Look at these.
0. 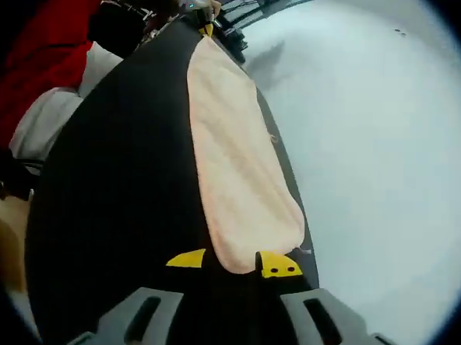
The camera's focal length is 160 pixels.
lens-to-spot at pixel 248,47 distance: 1380 millimetres
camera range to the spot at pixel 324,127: 675 millimetres
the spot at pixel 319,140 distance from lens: 673 millimetres
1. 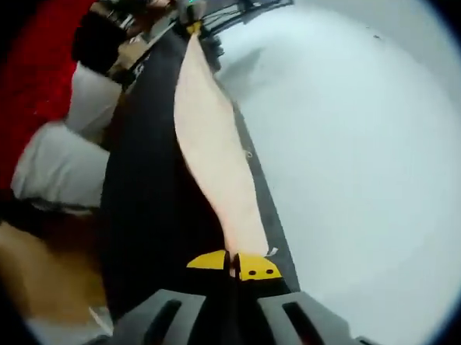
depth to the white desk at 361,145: 601 millimetres
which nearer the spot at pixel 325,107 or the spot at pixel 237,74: the spot at pixel 325,107
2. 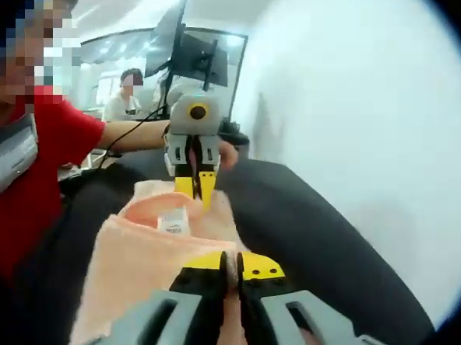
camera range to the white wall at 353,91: 360 millimetres
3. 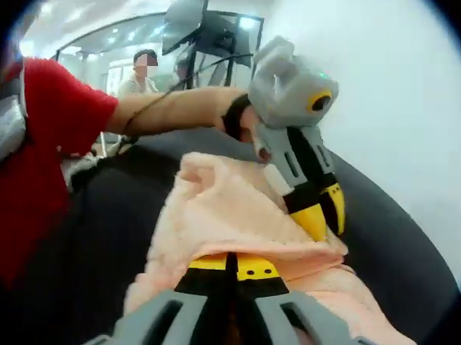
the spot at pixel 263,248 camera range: 99 millimetres
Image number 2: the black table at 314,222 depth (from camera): 341 millimetres
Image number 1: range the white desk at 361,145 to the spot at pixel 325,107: 292 millimetres
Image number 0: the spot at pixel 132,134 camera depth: 111 millimetres
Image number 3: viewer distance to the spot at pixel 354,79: 423 millimetres
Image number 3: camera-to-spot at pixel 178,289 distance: 60 millimetres
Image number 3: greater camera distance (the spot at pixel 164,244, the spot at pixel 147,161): the spot at pixel 147,161
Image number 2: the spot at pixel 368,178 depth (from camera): 318 millimetres
